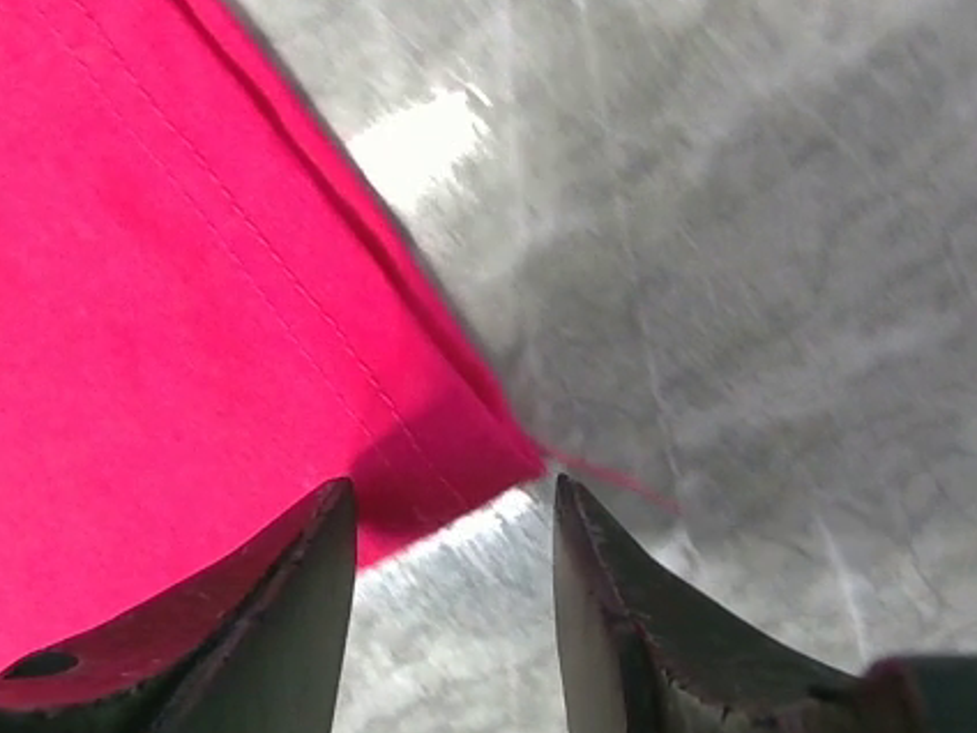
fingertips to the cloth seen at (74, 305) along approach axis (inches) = 1.1
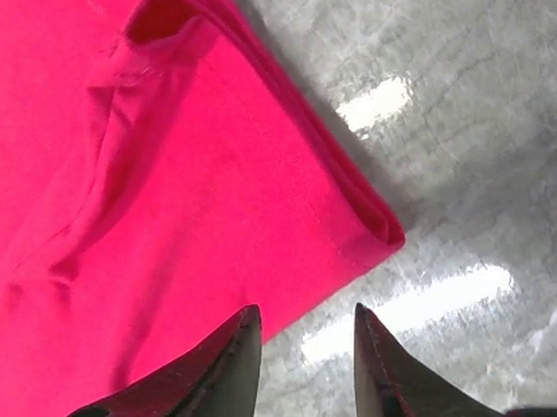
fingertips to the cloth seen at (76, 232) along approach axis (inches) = 2.7
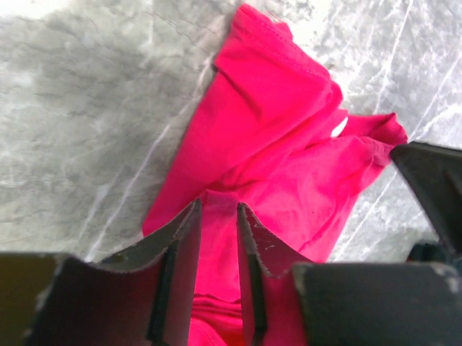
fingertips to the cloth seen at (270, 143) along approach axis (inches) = 1.6
